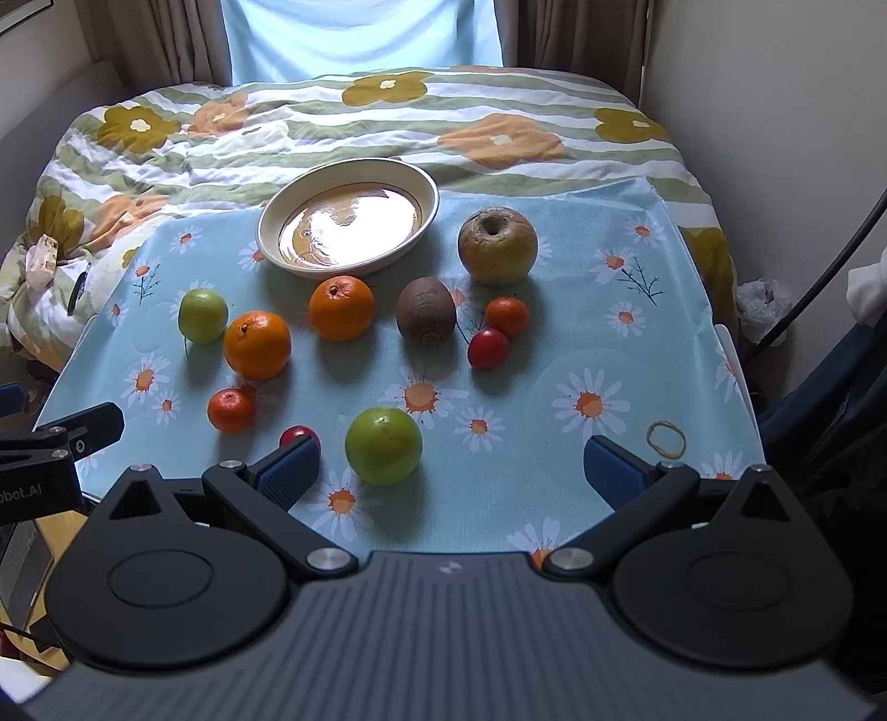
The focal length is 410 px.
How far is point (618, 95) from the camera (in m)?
1.106
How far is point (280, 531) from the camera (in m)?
0.064
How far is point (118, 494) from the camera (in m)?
0.065
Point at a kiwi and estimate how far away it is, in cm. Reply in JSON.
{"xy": [426, 309], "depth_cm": 32.9}
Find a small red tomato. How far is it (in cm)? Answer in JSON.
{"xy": [488, 349], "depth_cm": 32.3}
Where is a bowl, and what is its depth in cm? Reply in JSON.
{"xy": [346, 218], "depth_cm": 44.2}
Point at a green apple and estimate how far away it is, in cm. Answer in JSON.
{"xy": [383, 441], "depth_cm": 25.6}
